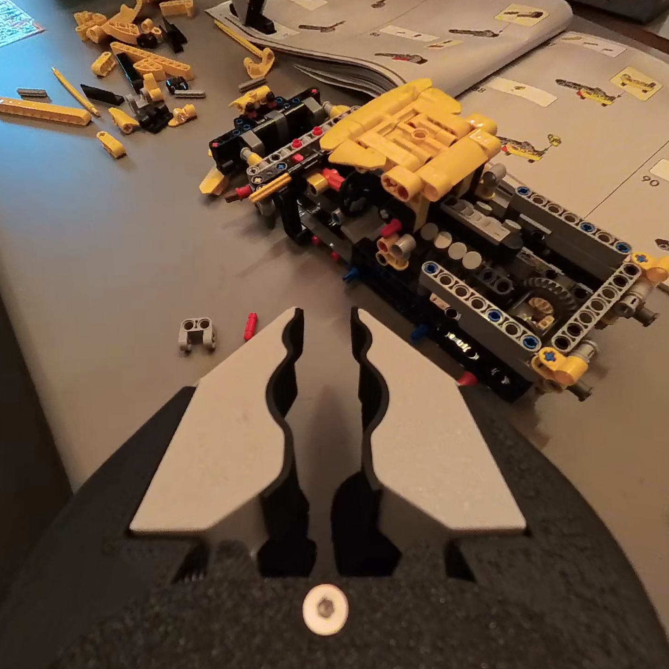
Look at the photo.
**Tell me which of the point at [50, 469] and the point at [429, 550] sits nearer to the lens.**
the point at [429, 550]

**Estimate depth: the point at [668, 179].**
~0.235 m

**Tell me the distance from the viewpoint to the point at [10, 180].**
~0.257 m

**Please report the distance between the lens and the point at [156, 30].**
~0.340 m

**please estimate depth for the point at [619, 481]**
~0.151 m

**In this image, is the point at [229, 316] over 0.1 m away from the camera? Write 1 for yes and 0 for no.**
1

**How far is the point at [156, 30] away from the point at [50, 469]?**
~0.374 m

